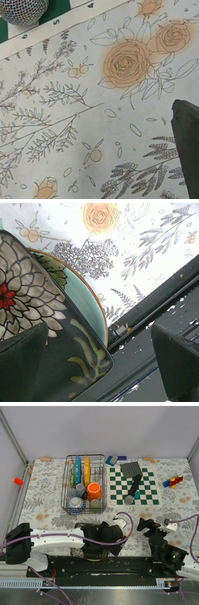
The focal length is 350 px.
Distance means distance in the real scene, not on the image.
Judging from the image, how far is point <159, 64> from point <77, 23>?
3.6 inches

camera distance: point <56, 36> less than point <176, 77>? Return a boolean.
false

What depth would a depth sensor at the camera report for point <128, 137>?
10.2 inches

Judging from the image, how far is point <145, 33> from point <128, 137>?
3.5 inches

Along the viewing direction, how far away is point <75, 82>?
11.7 inches

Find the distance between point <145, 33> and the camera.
11.3 inches

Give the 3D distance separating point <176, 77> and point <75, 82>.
3.3 inches

